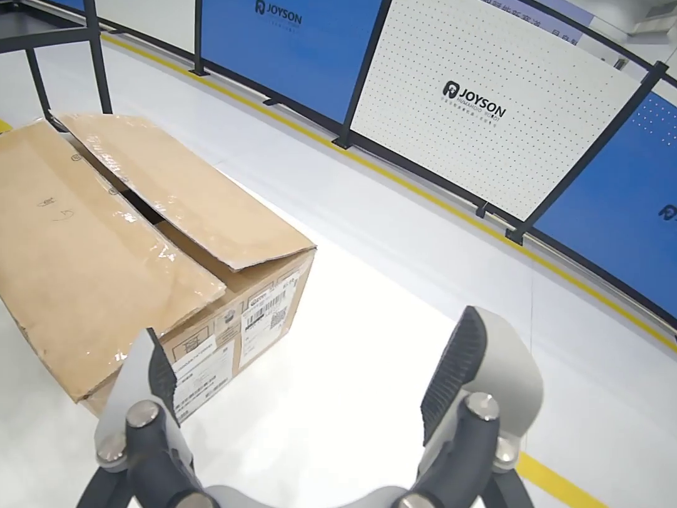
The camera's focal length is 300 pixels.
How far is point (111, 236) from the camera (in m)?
0.25
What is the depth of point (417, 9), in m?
1.65
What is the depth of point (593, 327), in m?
1.67
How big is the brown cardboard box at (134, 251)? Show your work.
Real size ≈ 36.1 cm
Edges: (30, 124), (236, 374)
Size in the image = √((236 - 30)² + (374 - 124)²) = 324 px
